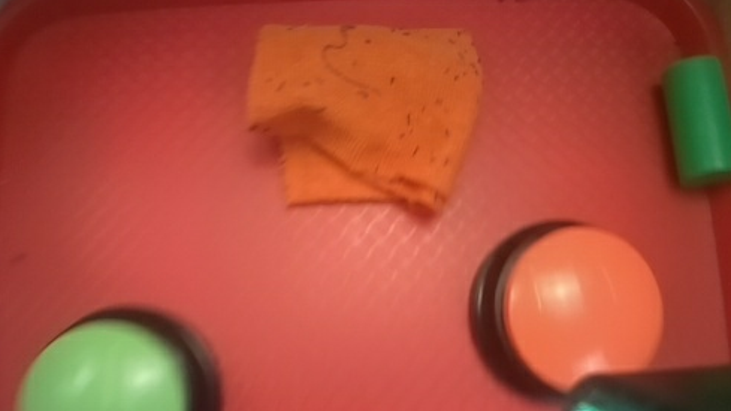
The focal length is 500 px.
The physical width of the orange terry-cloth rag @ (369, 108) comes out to 10.1 centimetres.
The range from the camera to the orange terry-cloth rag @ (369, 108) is 22.3 centimetres.
